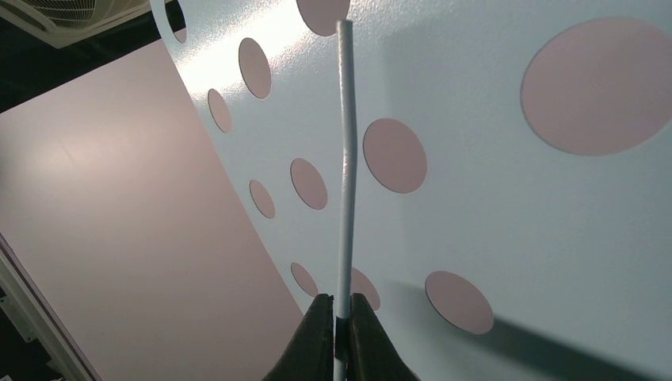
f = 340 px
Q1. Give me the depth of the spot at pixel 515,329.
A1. 8.4 cm

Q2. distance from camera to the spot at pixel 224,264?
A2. 70.6 cm

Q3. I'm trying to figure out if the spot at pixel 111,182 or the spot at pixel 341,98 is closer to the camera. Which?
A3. the spot at pixel 341,98

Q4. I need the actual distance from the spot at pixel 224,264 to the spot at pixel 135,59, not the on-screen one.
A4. 43.8 cm

